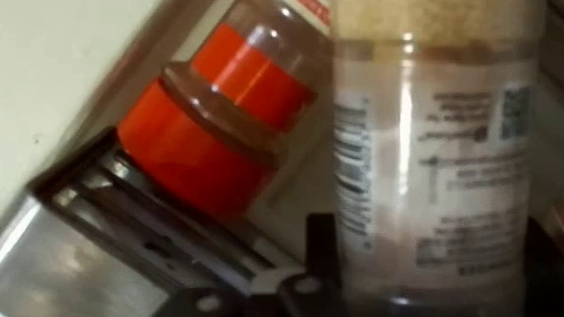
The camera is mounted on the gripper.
Prompt: Tell me how far it is between point column 10, row 149 and point column 491, row 134.
a. 0.14 meters
b. 0.08 meters
c. 0.04 meters
Response: a. 0.14 meters

Prompt: What's the z-distance of point column 452, row 117 from the camera?
a. 0.07 meters
b. 0.12 meters
c. 0.05 meters
Response: b. 0.12 meters

Prompt: camera to point column 10, row 149 distance pls
a. 0.37 meters
b. 0.19 meters
Response: b. 0.19 meters

Prompt: Which is closer to where the photo was taken from, point column 239, row 238 or point column 491, row 134?
a. point column 491, row 134
b. point column 239, row 238
Response: a. point column 491, row 134

Prompt: Please determine how far apart point column 452, row 117 and point column 329, row 196 are.
a. 0.07 meters
b. 0.10 meters
Response: b. 0.10 meters

Prompt: what depth is point column 329, row 196 at
a. 0.08 meters
b. 0.13 meters
c. 0.22 meters
Response: c. 0.22 meters

Prompt: Give me the direct distance from point column 239, row 238 to point column 52, row 192.
a. 0.05 meters
b. 0.02 meters
c. 0.08 meters
d. 0.03 meters
Response: c. 0.08 meters

